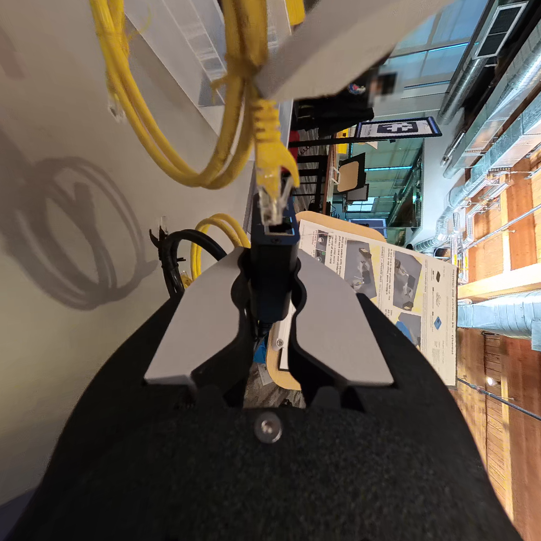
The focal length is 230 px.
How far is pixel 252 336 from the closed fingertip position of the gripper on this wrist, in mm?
56

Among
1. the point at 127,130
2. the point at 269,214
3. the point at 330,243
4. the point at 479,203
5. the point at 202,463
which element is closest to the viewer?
the point at 202,463

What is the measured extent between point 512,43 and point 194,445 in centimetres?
646.9

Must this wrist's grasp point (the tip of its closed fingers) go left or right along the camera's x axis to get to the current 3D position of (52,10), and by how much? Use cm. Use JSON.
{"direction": "left", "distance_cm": 16.4}

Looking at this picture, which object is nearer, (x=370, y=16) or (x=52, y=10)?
(x=370, y=16)

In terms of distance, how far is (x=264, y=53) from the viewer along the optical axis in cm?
6.0

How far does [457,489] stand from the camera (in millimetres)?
43

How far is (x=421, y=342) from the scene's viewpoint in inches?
19.20

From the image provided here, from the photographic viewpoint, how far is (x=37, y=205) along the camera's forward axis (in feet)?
0.566

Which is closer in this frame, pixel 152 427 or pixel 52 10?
pixel 152 427

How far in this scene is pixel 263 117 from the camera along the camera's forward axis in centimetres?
6.6

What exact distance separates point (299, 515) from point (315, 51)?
0.301 ft

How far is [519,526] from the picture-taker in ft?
8.937

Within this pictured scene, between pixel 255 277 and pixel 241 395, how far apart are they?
1.120ft

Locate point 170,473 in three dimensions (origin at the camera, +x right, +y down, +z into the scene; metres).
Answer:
(-0.019, 0.038, 0.043)

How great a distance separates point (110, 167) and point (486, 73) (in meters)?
6.812

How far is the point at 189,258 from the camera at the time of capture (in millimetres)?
332

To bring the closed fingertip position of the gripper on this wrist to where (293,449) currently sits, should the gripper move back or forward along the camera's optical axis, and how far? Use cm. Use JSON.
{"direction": "back", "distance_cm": 9.7}

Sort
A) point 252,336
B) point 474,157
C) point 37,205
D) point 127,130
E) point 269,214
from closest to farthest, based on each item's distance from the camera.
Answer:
point 269,214 < point 252,336 < point 37,205 < point 127,130 < point 474,157

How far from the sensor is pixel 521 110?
11.107 feet

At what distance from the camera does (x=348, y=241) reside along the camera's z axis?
0.476 m

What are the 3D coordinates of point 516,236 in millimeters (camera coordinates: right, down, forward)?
(3595, -499, 3312)

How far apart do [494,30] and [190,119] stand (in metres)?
5.704

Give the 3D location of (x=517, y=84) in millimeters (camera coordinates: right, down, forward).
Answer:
(3093, -2334, 2843)

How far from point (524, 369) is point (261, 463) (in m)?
4.616

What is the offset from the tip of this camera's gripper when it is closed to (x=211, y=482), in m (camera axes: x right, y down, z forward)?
(-0.011, 0.049, -0.101)

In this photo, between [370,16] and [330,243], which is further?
[330,243]
